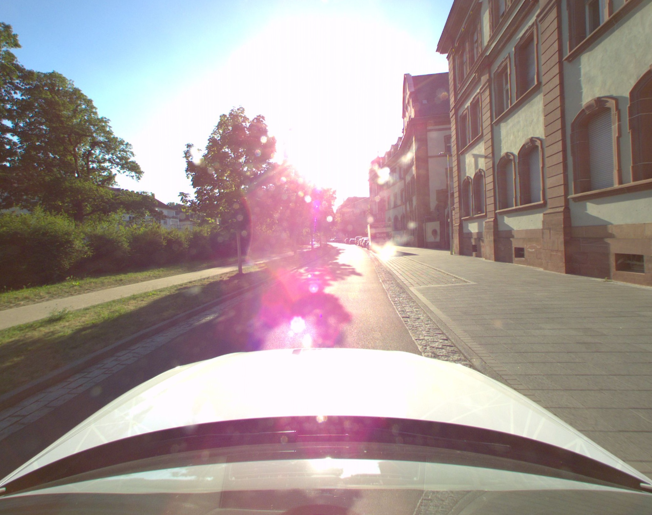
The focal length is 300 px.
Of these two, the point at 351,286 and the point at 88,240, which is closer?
the point at 351,286

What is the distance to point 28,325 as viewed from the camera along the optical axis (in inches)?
211

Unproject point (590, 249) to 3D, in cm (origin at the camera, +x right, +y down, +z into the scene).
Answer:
(769, -27, 907)

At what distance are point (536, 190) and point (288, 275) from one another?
10.8 metres

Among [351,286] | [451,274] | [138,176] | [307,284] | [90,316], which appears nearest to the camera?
[90,316]

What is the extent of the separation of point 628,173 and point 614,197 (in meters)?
0.72

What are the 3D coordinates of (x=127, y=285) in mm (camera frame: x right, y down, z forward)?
(-7116, 984, 10447)

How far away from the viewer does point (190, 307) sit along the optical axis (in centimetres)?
678

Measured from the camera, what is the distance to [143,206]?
140 feet

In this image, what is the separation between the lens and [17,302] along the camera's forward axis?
7714 mm

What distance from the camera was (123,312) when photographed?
20.6ft

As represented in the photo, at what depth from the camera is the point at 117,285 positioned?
1070 centimetres

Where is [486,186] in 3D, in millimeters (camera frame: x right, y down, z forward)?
(8498, -3757, 16023)

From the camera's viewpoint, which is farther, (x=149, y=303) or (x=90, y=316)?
(x=149, y=303)

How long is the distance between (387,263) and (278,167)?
9106 millimetres

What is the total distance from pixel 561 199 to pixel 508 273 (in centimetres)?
292

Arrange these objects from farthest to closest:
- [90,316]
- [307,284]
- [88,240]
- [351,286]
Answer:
[88,240]
[307,284]
[351,286]
[90,316]

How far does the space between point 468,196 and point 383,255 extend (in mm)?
8029

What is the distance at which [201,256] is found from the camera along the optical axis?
20.5 metres

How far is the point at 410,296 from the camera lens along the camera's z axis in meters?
7.83

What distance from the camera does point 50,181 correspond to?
36.6 metres

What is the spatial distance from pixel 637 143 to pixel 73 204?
54277mm

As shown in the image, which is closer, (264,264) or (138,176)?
(264,264)
